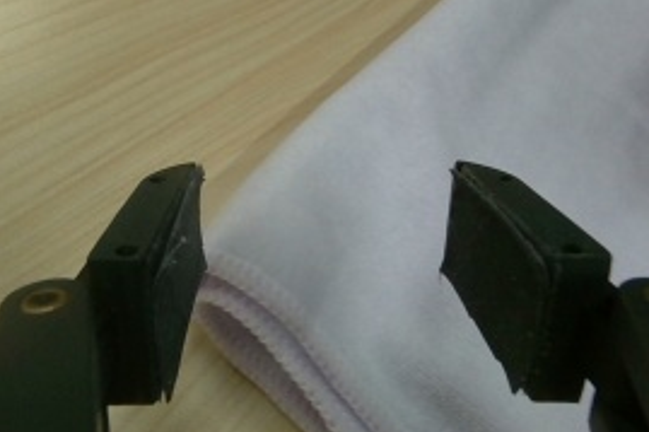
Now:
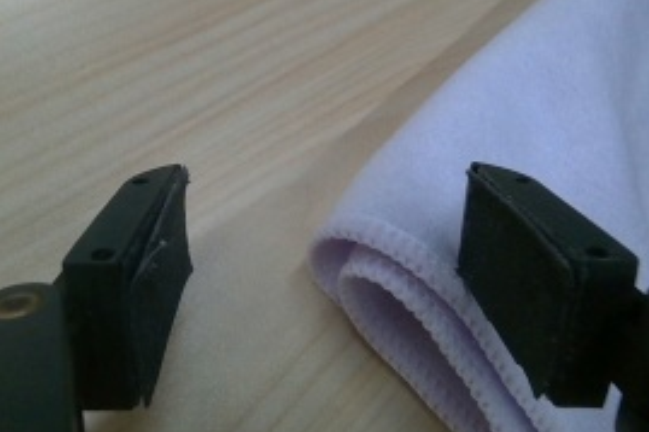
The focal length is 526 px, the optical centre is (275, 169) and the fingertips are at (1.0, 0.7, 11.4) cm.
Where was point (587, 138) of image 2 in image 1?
[419, 162]
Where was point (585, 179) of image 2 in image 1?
[415, 198]
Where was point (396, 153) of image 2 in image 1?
[251, 190]
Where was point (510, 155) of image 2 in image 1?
[352, 179]
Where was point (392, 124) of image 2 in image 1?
[253, 163]
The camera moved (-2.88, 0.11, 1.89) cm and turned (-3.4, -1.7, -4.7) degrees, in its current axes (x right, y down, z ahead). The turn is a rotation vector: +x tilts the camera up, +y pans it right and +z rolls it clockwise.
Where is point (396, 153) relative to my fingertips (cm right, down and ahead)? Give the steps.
In image 1: (251, 190)
Lens distortion: small
Without the rotation = (251, 190) rotated by (3.4, 1.7, 4.7) degrees = (266, 157)
Shift in x = 266 − 396 = -130 px
Pixels from centre = 266 − 275 = -9 px
Depth = (focal length × move right − pixels from centre × move ahead) / shift = (526 × (-2.88) − (-9) × 1.89) / (-130) = (-1514.88 − (-17.01)) / (-130) = -1497.87 / (-130) = 11.5 cm
Right of the camera = (x − centre x) × depth / focal length = (396 − 275) × 11.5 / 526 = 2.6 cm
Down from the camera = (y − centre y) × depth / focal length = (153 − 169) × 11.5 / 526 = -0.3 cm
From the fingertips = (right, down, depth) − fingertips = (2.6, -0.3, 11.5) − (1.0, 0.7, 11.4) = (1.6, -1.0, 0.1) cm
Between the fingers? maybe
